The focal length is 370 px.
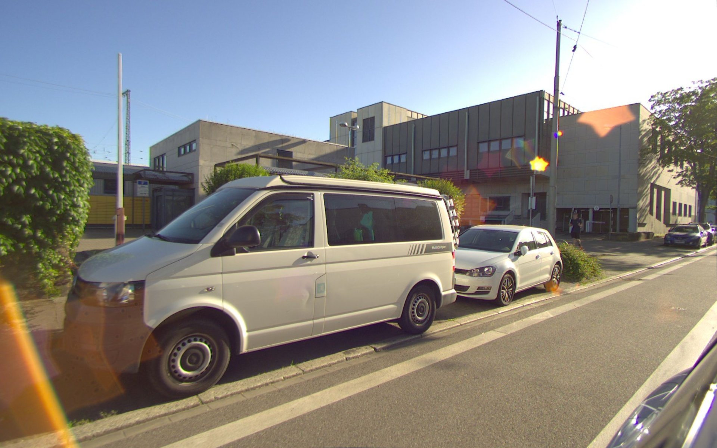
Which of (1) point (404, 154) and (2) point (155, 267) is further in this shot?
(1) point (404, 154)

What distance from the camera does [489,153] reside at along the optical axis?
3977 centimetres

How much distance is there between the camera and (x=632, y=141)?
109 feet

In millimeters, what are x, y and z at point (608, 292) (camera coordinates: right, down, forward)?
(5696, 1573, 8275)

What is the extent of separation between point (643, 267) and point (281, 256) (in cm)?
1441

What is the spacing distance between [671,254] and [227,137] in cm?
2496

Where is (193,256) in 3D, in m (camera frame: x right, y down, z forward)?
(-1.40, 0.31, 3.24)

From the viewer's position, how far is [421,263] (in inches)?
198

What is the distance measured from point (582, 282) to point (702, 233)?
2127 cm

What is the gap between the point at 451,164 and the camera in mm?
43344

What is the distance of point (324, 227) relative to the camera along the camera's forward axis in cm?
413

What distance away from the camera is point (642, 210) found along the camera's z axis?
3338 cm

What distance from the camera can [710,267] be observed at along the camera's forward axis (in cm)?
1297

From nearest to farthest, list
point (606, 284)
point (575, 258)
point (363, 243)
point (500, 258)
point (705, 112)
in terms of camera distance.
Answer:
point (363, 243)
point (500, 258)
point (606, 284)
point (575, 258)
point (705, 112)

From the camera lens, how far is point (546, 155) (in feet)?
128

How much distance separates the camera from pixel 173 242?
3.31 meters

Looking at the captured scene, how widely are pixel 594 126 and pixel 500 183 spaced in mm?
10470

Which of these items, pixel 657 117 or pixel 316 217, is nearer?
pixel 316 217

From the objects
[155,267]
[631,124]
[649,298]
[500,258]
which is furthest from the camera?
[631,124]

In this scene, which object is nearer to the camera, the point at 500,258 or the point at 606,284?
the point at 500,258

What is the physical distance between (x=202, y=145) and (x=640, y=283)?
21852 mm

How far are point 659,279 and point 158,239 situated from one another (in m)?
12.5

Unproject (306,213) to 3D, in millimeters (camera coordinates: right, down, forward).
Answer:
(-544, -65, 4260)
